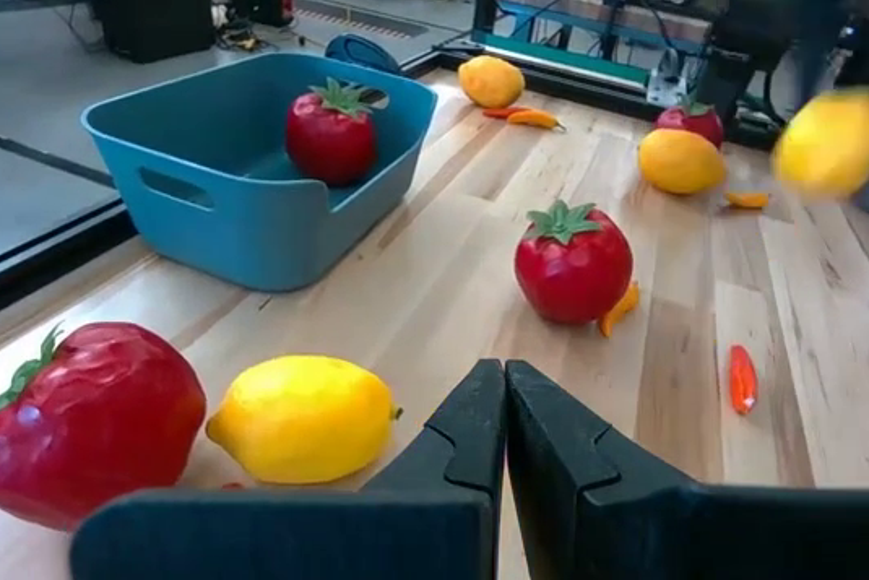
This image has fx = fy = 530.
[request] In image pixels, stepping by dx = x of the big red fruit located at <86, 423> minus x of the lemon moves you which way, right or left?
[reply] left
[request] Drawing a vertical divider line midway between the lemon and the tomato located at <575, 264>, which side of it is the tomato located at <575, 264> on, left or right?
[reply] right
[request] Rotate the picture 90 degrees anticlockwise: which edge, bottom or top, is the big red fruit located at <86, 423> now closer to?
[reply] bottom
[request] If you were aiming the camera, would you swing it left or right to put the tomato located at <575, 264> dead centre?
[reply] right
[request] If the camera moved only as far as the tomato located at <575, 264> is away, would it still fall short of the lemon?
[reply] no
